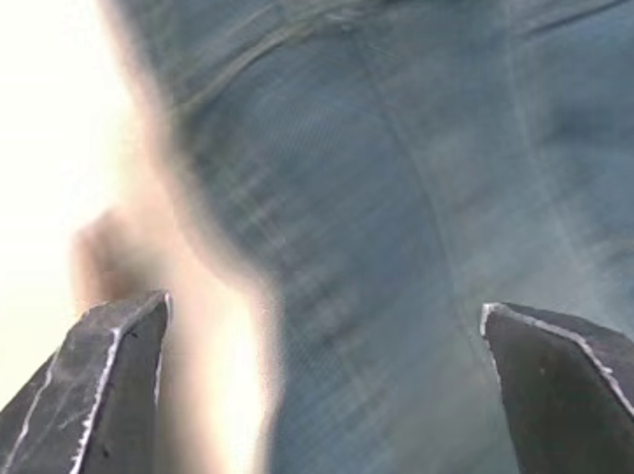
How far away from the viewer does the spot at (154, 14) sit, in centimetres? about 19.8 centimetres
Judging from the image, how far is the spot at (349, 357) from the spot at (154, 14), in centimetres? about 11.3 centimetres
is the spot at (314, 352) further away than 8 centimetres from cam yes
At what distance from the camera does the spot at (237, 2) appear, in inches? about 7.7 inches
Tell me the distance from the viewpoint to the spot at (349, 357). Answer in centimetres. about 17.7 centimetres
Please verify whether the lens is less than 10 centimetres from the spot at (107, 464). yes
